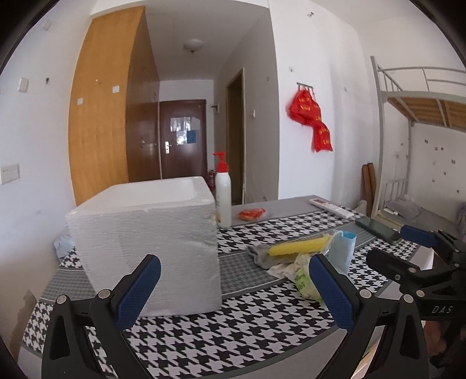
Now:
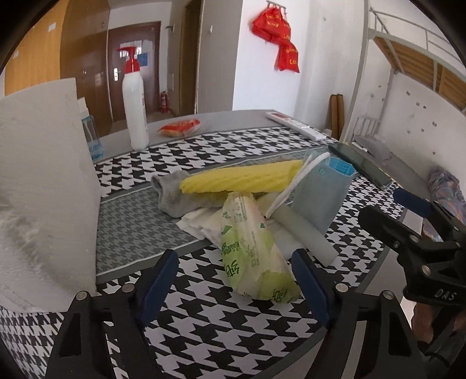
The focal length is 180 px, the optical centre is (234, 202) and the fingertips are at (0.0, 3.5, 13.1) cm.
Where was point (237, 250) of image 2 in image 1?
[303, 277]
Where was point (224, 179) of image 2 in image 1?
[291, 248]
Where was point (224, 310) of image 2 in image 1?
[296, 308]
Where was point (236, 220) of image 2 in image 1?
[303, 264]
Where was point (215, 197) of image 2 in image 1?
[288, 257]
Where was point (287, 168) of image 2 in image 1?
[325, 239]
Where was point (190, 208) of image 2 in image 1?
[274, 264]
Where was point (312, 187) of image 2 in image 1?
[337, 249]
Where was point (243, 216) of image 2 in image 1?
[306, 262]
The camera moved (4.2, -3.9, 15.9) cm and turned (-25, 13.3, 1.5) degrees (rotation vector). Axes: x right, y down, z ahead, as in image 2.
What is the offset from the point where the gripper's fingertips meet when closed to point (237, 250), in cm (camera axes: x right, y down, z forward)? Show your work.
Same point in image 1: (303, 277)
Lens distortion: too large to triangulate
Estimated depth ≈ 12.2 cm
Right of the camera = (x - centre x) · depth / focal length = (237 - 234) · 12.2 / 180 = 0.2 cm
Down from the camera = (y - centre y) · depth / focal length = (250 - 202) · 12.2 / 180 = 3.3 cm
Offset = (right, down, depth) - fingertips = (0.2, 3.3, 12.2) - (0.0, 3.5, 13.1) = (0.2, -0.2, -0.9) cm
Would the fingertips close on that exact spot? yes
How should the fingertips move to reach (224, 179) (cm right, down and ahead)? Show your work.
Same point in image 1: (291, 248)
Lens distortion: too large to triangulate
Estimated depth ≈ 16.1 cm
Right of the camera = (x - centre x) · depth / focal length = (224 - 234) · 16.1 / 180 = -0.9 cm
Down from the camera = (y - centre y) · depth / focal length = (179 - 202) · 16.1 / 180 = -2.1 cm
Offset = (right, down, depth) - fingertips = (-0.9, -2.1, 16.1) - (0.0, 3.5, 13.1) = (-0.9, -5.6, 3.0) cm
Would the fingertips close on that exact spot? no
